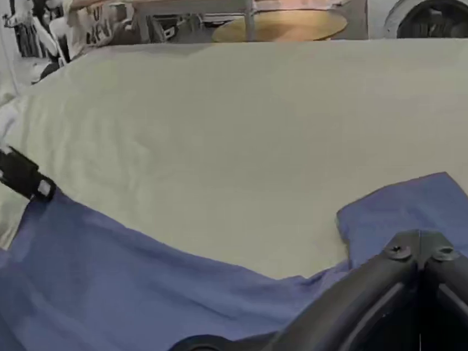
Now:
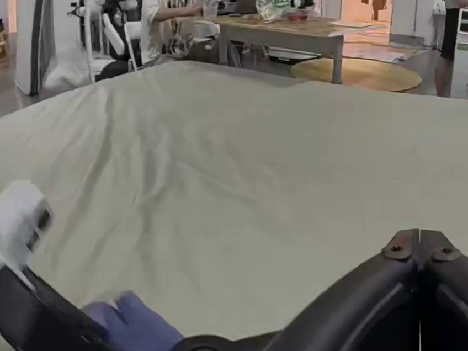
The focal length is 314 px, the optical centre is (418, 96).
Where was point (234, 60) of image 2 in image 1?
[161, 35]
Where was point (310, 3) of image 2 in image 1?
out of view
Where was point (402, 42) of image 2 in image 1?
out of view
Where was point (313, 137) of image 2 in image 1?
[195, 106]
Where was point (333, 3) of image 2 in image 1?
out of view
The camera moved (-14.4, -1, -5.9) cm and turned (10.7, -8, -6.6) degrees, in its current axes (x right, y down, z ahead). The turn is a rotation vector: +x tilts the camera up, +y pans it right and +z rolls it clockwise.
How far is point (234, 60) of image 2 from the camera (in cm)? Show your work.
In image 1: (161, 35)
Lens distortion: too large to triangulate
Estimated depth ≈ 162.3 cm
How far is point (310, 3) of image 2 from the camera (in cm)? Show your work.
In image 1: out of view, so can't triangulate
Estimated depth ≈ 366.9 cm
